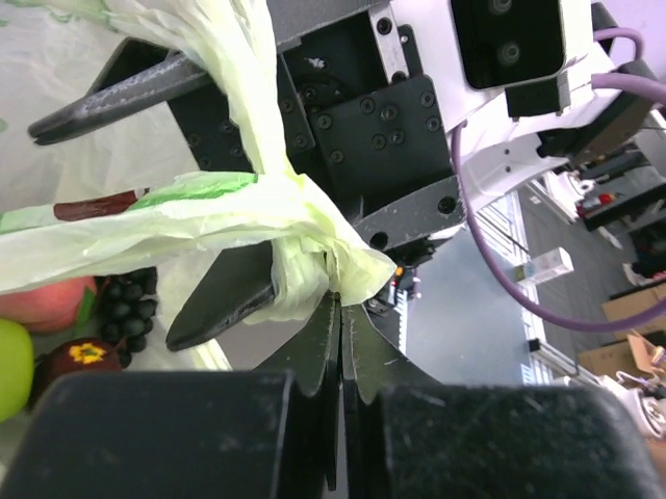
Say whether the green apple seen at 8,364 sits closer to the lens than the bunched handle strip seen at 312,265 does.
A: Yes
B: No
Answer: B
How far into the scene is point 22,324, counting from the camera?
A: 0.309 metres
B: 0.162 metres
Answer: A
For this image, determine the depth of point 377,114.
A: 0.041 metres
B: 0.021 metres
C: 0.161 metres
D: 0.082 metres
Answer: C
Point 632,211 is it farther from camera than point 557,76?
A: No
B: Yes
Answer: B
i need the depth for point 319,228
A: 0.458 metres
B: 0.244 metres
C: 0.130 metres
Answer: C
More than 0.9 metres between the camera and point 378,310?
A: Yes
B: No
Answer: B
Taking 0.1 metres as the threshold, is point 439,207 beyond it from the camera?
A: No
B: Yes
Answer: B
